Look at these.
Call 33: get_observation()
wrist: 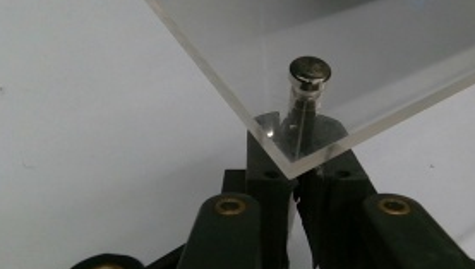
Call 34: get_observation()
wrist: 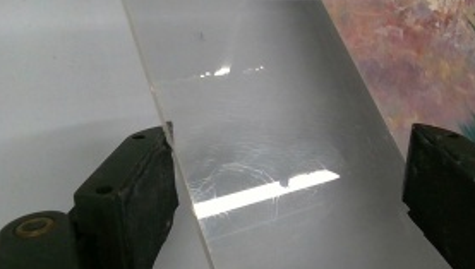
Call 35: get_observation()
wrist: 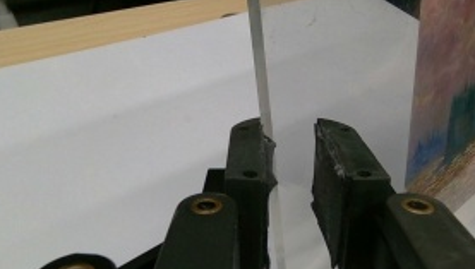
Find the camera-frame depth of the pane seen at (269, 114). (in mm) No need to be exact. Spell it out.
ninety-two millimetres

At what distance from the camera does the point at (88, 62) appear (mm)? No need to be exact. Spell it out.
three hundred ninety-three millimetres

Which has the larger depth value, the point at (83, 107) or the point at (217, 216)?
the point at (83, 107)

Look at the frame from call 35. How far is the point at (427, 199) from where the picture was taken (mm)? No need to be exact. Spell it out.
seventy-four millimetres

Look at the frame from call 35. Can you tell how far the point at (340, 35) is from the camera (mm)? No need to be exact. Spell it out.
ninety-eight millimetres

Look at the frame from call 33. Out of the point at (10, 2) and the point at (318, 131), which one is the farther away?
the point at (10, 2)

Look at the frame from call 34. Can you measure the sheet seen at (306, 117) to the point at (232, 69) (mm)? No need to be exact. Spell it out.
thirty-five millimetres

